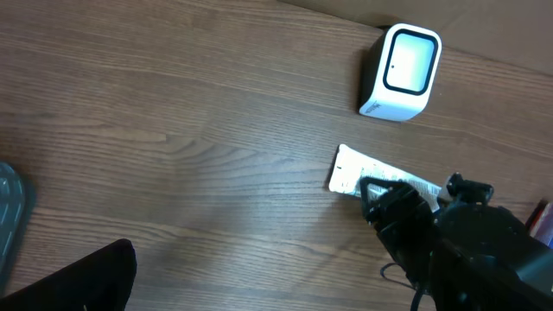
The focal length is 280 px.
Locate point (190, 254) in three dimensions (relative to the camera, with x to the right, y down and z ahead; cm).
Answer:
(-12.0, 13.3, 38.0)

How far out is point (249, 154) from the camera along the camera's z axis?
1.363 ft

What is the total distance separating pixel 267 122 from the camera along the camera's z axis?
0.428m

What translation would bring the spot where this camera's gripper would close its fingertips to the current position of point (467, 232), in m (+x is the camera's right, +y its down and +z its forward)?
(0.160, 0.031, 0.140)

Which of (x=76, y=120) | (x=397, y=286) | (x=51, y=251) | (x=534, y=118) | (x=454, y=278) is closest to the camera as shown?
(x=454, y=278)

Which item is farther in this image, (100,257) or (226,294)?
(226,294)

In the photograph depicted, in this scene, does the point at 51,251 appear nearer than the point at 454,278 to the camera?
No

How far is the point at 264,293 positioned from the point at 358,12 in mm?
464

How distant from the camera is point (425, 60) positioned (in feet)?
1.313

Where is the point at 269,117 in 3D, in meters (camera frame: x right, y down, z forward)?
(-0.014, -0.060, 0.430)

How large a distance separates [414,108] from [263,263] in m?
0.314

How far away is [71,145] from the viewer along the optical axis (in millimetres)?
372

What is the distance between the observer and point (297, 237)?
41.2 cm

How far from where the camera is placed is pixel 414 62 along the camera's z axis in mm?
399

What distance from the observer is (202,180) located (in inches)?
15.66

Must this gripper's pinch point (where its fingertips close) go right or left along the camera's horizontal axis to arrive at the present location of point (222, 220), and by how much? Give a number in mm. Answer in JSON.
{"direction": "left", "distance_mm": 78}

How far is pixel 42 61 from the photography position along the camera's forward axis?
380 mm

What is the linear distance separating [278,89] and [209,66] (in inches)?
4.34

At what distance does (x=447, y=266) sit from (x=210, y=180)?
0.350 metres

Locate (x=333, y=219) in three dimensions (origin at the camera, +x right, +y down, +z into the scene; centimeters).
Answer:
(8.4, 9.6, 42.6)

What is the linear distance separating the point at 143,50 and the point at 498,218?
18.55 inches

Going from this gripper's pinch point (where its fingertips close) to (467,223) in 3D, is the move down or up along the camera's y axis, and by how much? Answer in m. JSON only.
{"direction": "down", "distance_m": 0.025}

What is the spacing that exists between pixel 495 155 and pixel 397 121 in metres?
0.203

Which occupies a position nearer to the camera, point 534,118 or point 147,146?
point 147,146

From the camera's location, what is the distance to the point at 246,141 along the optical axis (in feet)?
1.371

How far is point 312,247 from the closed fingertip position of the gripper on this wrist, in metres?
0.338

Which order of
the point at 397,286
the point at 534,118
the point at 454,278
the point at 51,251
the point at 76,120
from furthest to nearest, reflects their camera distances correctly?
the point at 534,118 → the point at 397,286 → the point at 76,120 → the point at 51,251 → the point at 454,278
